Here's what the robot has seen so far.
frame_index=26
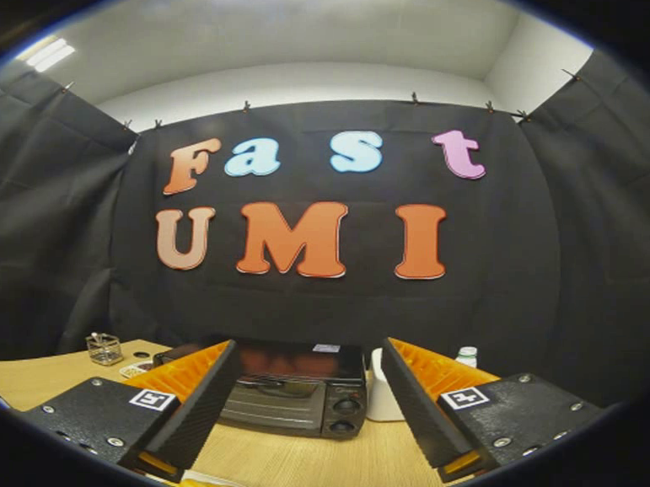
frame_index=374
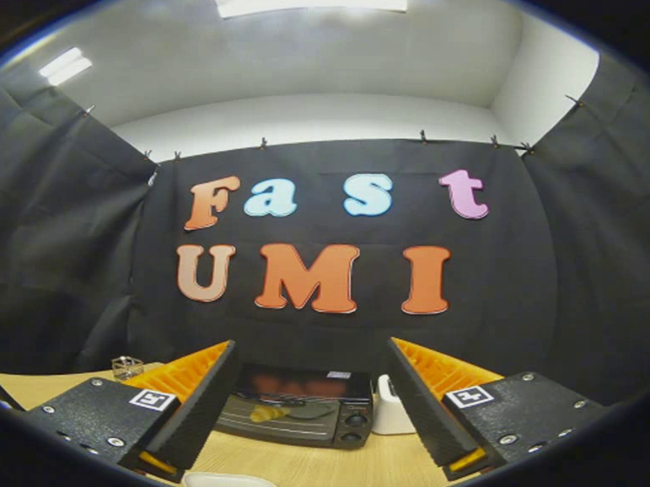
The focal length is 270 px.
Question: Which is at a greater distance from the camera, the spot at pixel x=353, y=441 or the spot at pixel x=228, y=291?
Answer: the spot at pixel x=228, y=291

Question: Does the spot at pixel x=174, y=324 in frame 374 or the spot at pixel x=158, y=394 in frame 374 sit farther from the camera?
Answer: the spot at pixel x=174, y=324 in frame 374

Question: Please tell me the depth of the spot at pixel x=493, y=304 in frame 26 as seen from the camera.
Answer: 30.8 inches

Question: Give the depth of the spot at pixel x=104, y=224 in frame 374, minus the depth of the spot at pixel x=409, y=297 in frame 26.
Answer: 5.5 inches

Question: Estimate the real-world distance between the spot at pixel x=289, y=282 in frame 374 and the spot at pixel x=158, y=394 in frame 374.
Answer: 36.1 inches

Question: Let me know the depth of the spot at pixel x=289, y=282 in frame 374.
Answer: 38.4 inches

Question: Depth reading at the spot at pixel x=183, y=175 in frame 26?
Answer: 40.4 inches

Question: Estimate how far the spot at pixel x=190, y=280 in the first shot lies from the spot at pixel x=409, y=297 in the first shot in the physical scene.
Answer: 30.5 inches

